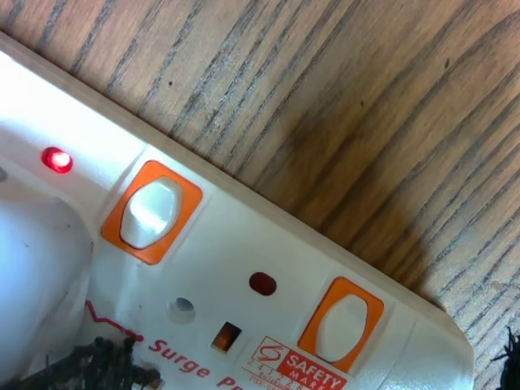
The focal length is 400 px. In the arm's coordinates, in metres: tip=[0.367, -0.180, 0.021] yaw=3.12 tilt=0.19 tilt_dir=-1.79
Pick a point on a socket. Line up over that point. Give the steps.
Socket: pixel (298, 305)
Where the gripper would land: (315, 345)
Gap right in the picture ≈ -0.004 m
Gap up in the picture ≈ 0.010 m
Picture right, in the arm's axes = (cos(yaw), sin(yaw)) = (cos(3.12), sin(3.12)) = (-1.000, 0.022)
Picture up, in the arm's axes = (-sin(yaw), cos(yaw)) = (-0.022, -1.000)
Move = gap right × picture right + gap up × picture up = -0.004 × (-1.000, 0.022) + 0.010 × (-0.022, -1.000) = (0.004, -0.010) m
Goal = tip + move = (0.367, -0.180) + (0.004, -0.010) = (0.371, -0.190) m
Length of the move = √(0.004² + (-0.010)²) = 0.011 m
Already lined up (within 0.02 m)? 0.011 < 0.02, so yes
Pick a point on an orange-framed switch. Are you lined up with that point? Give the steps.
Orange-framed switch: pixel (152, 212)
Where the gripper would land: (315, 345)
Gap right in the picture ≈ -0.040 m
Gap up in the picture ≈ 0.035 m
Picture right, in the arm's axes = (cos(yaw), sin(yaw)) = (cos(3.12), sin(3.12)) = (-1.000, 0.022)
Picture up, in the arm's axes = (-sin(yaw), cos(yaw)) = (-0.022, -1.000)
Move = gap right × picture right + gap up × picture up = -0.040 × (-1.000, 0.022) + 0.035 × (-0.022, -1.000) = (0.039, -0.036) m
Goal = tip + move = (0.367, -0.180) + (0.039, -0.036) = (0.406, -0.216) m
Length of the move = √(0.039² + (-0.036)²) = 0.053 m
Lined up (within 0.02 m)? 0.053 ≥ 0.02, so no
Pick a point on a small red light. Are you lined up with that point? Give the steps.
Small red light: pixel (55, 159)
Where the gripper would land: (315, 345)
Gap right in the picture ≈ -0.060 m
Gap up in the picture ≈ 0.048 m
Picture right, in the arm's axes = (cos(yaw), sin(yaw)) = (cos(3.12), sin(3.12)) = (-1.000, 0.022)
Picture up, in the arm's axes = (-sin(yaw), cos(yaw)) = (-0.022, -1.000)
Move = gap right × picture right + gap up × picture up = -0.060 × (-1.000, 0.022) + 0.048 × (-0.022, -1.000) = (0.059, -0.049) m
Goal = tip + move = (0.367, -0.180) + (0.059, -0.049) = (0.426, -0.229) m
Length of the move = √(0.059² + (-0.049)²) = 0.077 m
Lined up (within 0.02 m)? 0.077 ≥ 0.02, so no
